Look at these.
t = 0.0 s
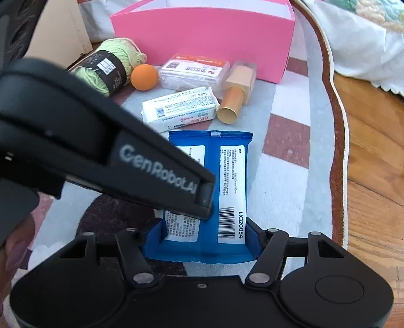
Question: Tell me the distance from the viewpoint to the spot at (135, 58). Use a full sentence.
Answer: The z-distance from the camera to the spot at (135, 58) is 251mm.

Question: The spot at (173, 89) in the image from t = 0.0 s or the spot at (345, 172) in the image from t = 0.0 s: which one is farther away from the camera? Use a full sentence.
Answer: Of the spot at (173, 89) in the image from t = 0.0 s and the spot at (345, 172) in the image from t = 0.0 s, the more distant from the viewpoint is the spot at (173, 89) in the image from t = 0.0 s.

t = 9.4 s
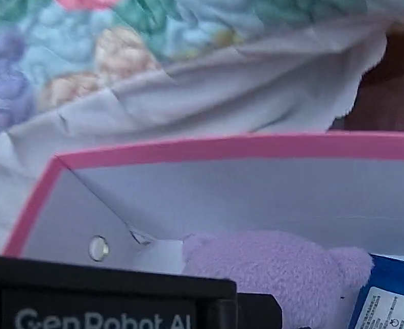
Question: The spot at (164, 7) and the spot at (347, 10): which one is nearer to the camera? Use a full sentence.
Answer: In this photo, of the spot at (164, 7) and the spot at (347, 10), the one closer to the camera is the spot at (347, 10).

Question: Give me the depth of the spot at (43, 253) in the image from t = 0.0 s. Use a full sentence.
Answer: The distance from the camera to the spot at (43, 253) in the image from t = 0.0 s is 143mm.

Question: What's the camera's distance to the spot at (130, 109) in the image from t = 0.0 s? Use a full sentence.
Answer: Measured from the camera, the spot at (130, 109) in the image from t = 0.0 s is 247mm away.

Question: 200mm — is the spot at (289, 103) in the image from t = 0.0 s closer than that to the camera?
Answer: no

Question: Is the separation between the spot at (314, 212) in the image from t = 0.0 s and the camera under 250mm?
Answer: yes

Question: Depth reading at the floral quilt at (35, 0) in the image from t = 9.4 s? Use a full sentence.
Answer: The depth of the floral quilt at (35, 0) in the image from t = 9.4 s is 234mm.

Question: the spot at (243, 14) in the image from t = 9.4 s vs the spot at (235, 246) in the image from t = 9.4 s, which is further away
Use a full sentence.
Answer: Ranking the spot at (243, 14) in the image from t = 9.4 s and the spot at (235, 246) in the image from t = 9.4 s by depth, the farther comes out as the spot at (243, 14) in the image from t = 9.4 s.

